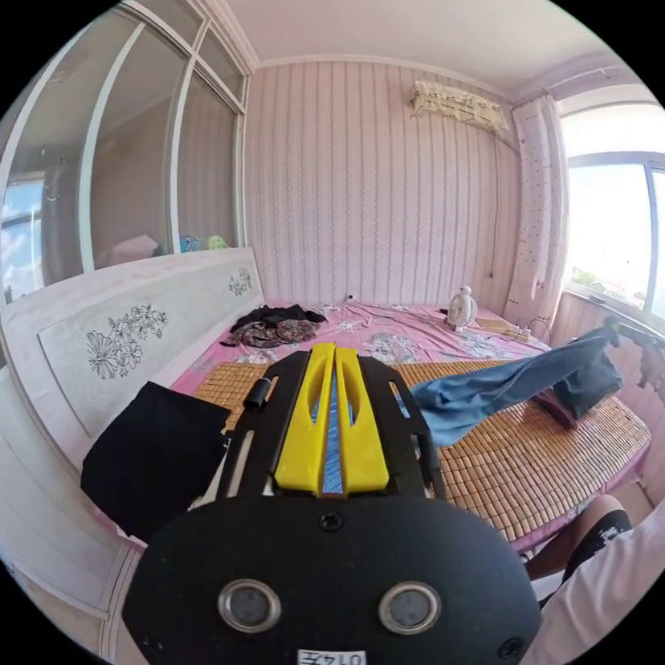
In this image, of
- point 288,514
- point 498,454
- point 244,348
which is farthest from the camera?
point 244,348

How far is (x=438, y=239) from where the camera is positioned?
7.099 ft

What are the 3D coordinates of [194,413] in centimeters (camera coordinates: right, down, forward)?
(-31.5, 17.9, 43.8)

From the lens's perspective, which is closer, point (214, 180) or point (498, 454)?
point (498, 454)

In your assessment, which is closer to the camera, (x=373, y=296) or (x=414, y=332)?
(x=414, y=332)

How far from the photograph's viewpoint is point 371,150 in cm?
184.3

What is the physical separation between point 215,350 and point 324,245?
150.2cm

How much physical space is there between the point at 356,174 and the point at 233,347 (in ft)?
6.486

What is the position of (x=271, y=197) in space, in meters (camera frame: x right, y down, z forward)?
(-0.629, -1.373, 2.034)

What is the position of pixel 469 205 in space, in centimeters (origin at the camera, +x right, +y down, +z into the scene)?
(148.7, -141.8, 198.6)

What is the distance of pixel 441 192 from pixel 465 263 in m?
0.828

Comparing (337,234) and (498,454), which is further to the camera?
(337,234)

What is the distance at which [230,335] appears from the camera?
152.3 cm

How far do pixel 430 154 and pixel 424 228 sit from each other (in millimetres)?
837

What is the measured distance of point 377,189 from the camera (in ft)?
6.580

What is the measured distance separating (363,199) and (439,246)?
3.115 feet

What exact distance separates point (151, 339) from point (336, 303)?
1.805m

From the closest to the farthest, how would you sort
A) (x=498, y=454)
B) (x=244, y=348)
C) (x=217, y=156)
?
(x=498, y=454), (x=244, y=348), (x=217, y=156)

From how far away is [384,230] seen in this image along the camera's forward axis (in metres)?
2.164

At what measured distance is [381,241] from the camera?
220.4 cm

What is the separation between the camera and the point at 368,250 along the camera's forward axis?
7.372 ft

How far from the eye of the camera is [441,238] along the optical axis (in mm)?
2157

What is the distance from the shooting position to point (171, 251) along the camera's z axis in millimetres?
1102
